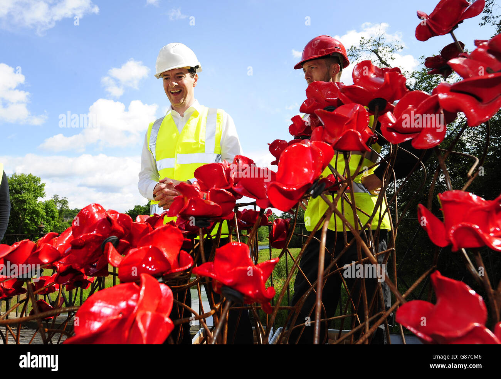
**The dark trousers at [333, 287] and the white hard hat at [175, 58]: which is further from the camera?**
The white hard hat

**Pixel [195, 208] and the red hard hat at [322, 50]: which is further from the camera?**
The red hard hat at [322, 50]

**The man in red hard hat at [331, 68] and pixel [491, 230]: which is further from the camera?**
The man in red hard hat at [331, 68]

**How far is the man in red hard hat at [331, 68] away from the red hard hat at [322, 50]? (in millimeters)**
Approximately 147 millimeters

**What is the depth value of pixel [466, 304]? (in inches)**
Approximately 28.3 inches

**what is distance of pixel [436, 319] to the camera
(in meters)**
Approximately 0.726 meters

